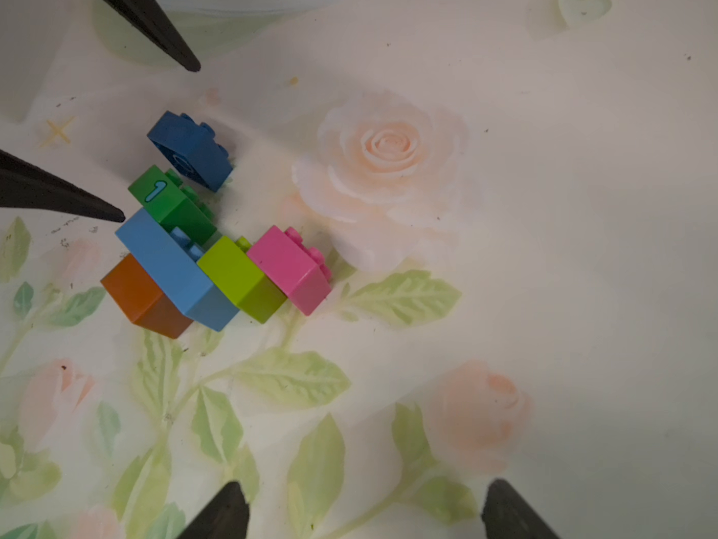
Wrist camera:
<question>Range to the surface at [535, 531]? Use cm.</question>
<answer>6.8 centimetres.</answer>
<question>What's the camera's distance to the surface at [541, 348]? Use cm.</question>
<answer>16.0 centimetres.</answer>
<question>Tell me the distance from the camera to the surface at [364, 430]. Use cm.</question>
<answer>15.8 centimetres.</answer>
<question>Could you estimate how far the surface at [346, 111] is from the camera? Use cm.</question>
<answer>23.2 centimetres.</answer>
<question>Work out how far the surface at [69, 246] is from the camera's viewpoint. Use cm.</question>
<answer>22.3 centimetres.</answer>
<question>What's the camera's distance to the surface at [250, 85]? Use cm.</question>
<answer>25.3 centimetres.</answer>
<question>How far away from the viewer does the surface at [492, 269] sit? Use cm.</question>
<answer>17.8 centimetres.</answer>
<question>How far does the surface at [492, 269] sit from the surface at [250, 85]? Use cm.</question>
<answer>20.2 centimetres.</answer>
